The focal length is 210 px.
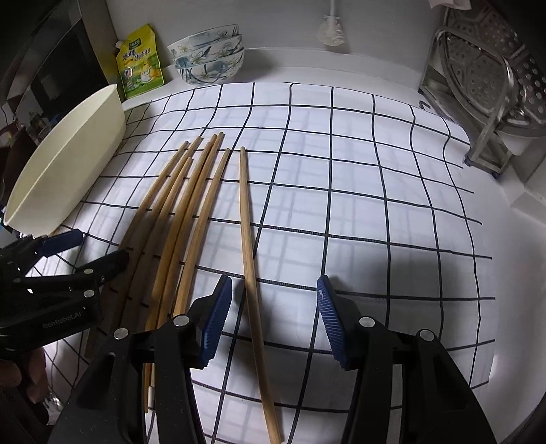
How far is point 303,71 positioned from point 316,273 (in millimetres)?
352

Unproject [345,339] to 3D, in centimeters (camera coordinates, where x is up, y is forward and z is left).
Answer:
(-4.0, 6.8, -2.7)

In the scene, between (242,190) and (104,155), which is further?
(104,155)

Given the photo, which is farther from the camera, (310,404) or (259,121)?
(259,121)

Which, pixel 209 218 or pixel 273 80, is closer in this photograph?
pixel 209 218

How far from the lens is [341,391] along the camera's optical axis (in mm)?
94

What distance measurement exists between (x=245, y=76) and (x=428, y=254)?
37.1 centimetres

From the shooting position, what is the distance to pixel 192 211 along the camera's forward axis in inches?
6.19

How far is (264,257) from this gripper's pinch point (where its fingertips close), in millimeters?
24

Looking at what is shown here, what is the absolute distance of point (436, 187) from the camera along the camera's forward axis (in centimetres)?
15.5

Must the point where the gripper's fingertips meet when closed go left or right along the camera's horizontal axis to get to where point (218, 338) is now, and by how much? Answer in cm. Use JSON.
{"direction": "left", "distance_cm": 2.6}

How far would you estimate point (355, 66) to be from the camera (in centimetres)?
27.4

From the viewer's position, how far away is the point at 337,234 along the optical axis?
14.2cm

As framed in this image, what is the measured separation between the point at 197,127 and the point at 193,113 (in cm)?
3.6

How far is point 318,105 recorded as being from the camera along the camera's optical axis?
19.8 centimetres

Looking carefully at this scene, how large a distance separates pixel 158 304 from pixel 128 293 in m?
0.033

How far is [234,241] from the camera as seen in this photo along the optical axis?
5.71 inches

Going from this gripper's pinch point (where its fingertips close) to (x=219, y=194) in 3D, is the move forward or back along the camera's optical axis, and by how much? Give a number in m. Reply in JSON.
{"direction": "forward", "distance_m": 0.036}

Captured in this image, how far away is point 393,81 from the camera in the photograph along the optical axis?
0.273 m

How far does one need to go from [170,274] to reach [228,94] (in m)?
0.221

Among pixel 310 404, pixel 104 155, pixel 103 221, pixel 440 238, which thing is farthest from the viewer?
pixel 104 155

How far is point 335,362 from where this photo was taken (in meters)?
0.104

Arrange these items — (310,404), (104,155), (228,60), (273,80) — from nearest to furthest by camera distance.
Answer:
(310,404)
(104,155)
(228,60)
(273,80)

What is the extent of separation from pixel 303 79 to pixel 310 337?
35.1 cm

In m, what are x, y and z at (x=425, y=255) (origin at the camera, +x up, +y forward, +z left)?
(-0.017, 0.127, -0.113)

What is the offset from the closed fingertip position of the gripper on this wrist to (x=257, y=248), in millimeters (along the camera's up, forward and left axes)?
(26, 13, 12)

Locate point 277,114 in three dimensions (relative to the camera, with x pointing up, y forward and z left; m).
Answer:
(0.133, 0.210, -0.003)
